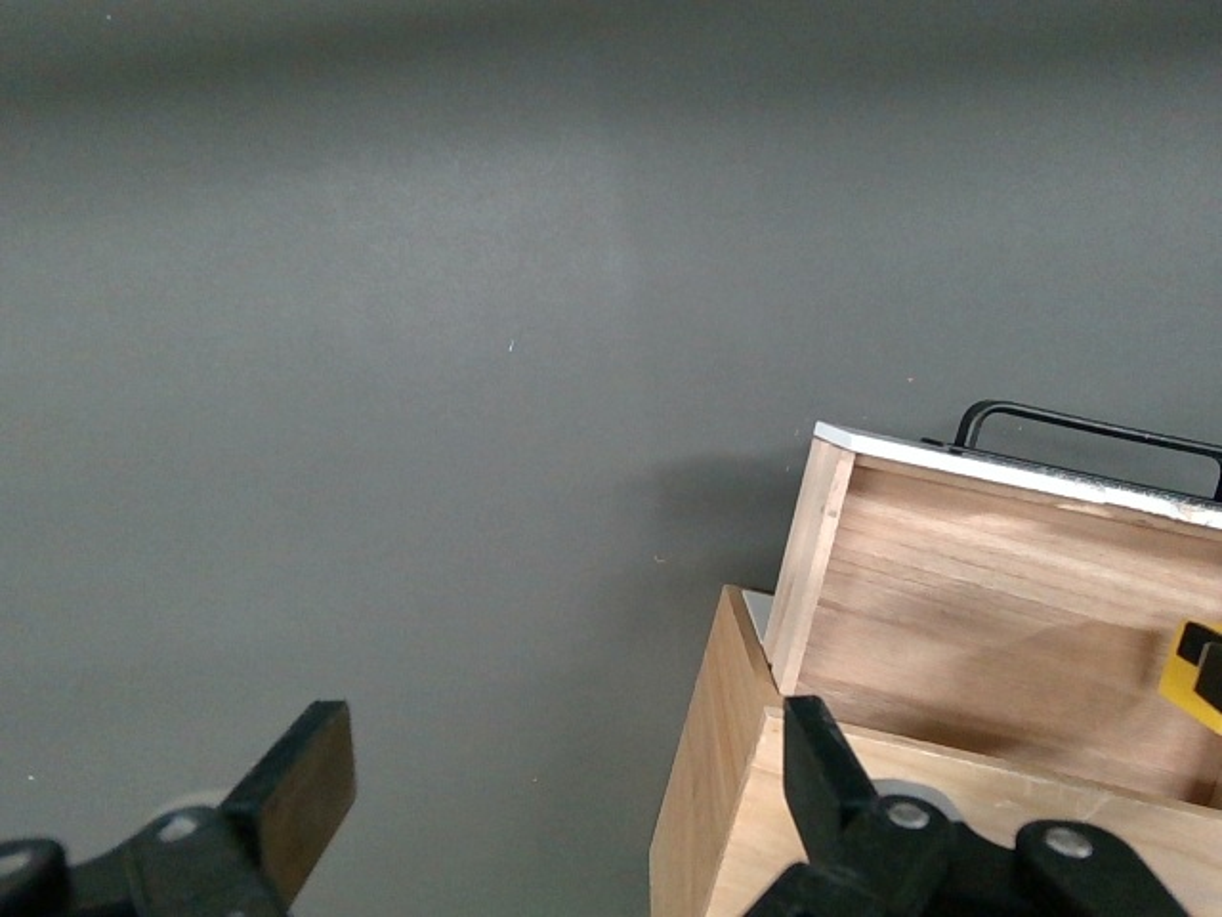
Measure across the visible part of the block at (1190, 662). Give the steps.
Physical size ~ 5.7 cm
Opposite edges: (1190, 621), (1190, 715)
Size in pixels = 715 - 621 = 94 px
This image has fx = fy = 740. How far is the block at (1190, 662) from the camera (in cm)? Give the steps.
Depth = focal length * physical size / size in pixels = 740 * 5.7 / 94 = 44.9 cm
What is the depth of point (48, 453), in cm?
59.7
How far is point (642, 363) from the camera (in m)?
0.568
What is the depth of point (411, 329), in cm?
56.8
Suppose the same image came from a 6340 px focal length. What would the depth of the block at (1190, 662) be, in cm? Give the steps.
Depth = focal length * physical size / size in pixels = 6340 * 5.7 / 94 = 384.4 cm
